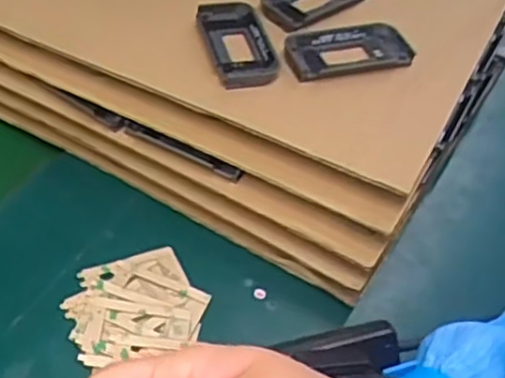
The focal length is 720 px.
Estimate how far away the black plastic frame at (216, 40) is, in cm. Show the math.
Edge pixels: (222, 2), (256, 86)
Physical size ≈ 5.6 cm
Size in the image = √((256 - 222)² + (86 - 2)²) = 91 px
Distance = focal length · physical size / size in the image = 720 · 5.6 / 91 = 44.3 cm
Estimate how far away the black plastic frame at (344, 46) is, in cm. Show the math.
Edge pixels: (285, 60), (407, 41)
Physical size ≈ 7.5 cm
Size in the image = √((407 - 285)² + (60 - 41)²) = 123 px
Distance = focal length · physical size / size in the image = 720 · 7.5 / 123 = 43.9 cm
